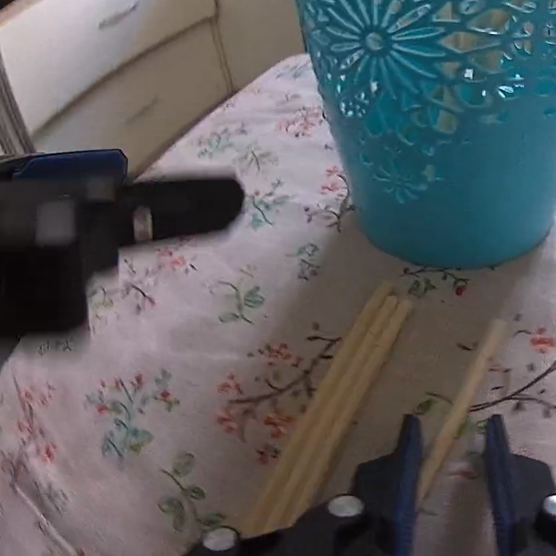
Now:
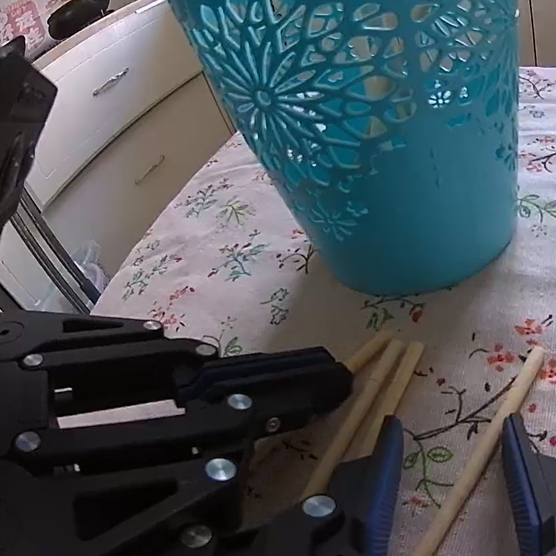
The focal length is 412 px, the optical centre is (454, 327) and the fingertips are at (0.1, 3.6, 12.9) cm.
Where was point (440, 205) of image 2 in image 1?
[510, 187]
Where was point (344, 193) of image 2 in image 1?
[426, 156]
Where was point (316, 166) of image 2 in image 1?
[407, 123]
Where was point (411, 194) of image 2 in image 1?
[490, 171]
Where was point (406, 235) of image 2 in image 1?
[470, 210]
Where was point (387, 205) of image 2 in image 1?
[462, 177]
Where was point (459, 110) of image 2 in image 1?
out of view
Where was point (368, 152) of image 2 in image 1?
[467, 121]
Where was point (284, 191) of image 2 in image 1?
[350, 141]
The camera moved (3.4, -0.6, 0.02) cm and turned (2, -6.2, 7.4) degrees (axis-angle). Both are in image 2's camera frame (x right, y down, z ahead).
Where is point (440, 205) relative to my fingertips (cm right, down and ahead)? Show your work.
Same point in image 1: (510, 187)
Lens distortion: small
With the camera's turn undone = (510, 187) rotated by (-2, 6.2, -7.4) degrees = (537, 191)
Shift in x = 537 - 440 = 97 px
Pixels from centre = 537 - 454 = 83 px
Depth = (focal length · move right - pixels from centre · move ahead) / shift = (412 · 3.4 - 83 · 0.02) / 97 = (1400.8 - 1.66) / 97 = 1399.14 / 97 = 14.4 cm
Right of the camera = (x - centre x) · depth / focal length = (440 - 454) · 14.4 / 412 = -0.5 cm
Down from the camera = (y - centre y) · depth / focal length = (205 - 327) · 14.4 / 412 = -4.3 cm
Offset = (right, down, depth) - fingertips = (-0.5, -4.3, 14.4) - (0.1, 3.6, 12.9) = (-0.6, -7.9, 1.5) cm
Would the fingertips close on that exact spot? no
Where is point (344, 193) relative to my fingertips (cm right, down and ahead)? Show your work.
Same point in image 1: (426, 156)
Lens distortion: small
With the camera's turn undone = (426, 156) rotated by (-2, 6.2, -7.4) degrees = (450, 175)
Shift in x = 450 - 344 = 106 px
Pixels from centre = 450 - 454 = -4 px
Depth = (focal length · move right - pixels from centre · move ahead) / shift = (412 · 3.4 - (-4) · 0.02) / 106 = (1400.8 - (-0.08)) / 106 = 1400.88 / 106 = 13.2 cm
Right of the camera ≈ -3.8 cm
Down from the camera ≈ -4.6 cm
Offset = (right, down, depth) - fingertips = (-3.8, -4.6, 13.2) - (0.1, 3.6, 12.9) = (-3.9, -8.2, 0.3) cm
Would the fingertips close on that exact spot? no
